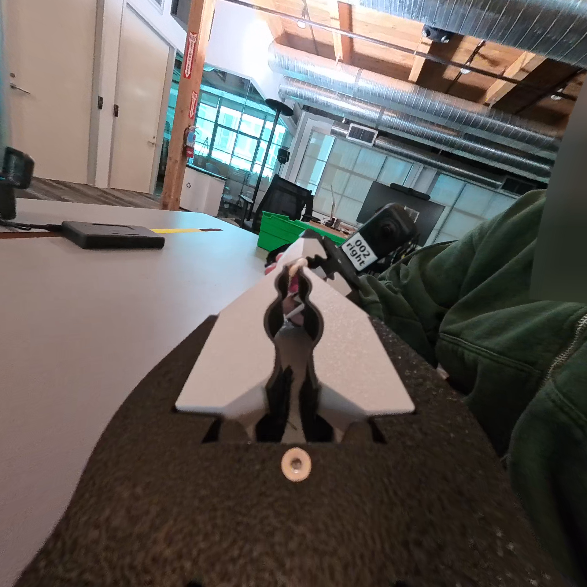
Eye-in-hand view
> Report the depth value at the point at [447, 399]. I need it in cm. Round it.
7 cm
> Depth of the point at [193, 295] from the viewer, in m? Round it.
0.33 m
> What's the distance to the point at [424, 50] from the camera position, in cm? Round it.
328 cm
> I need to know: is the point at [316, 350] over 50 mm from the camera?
yep
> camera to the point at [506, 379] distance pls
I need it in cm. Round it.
24 cm
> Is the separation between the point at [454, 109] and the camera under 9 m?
yep
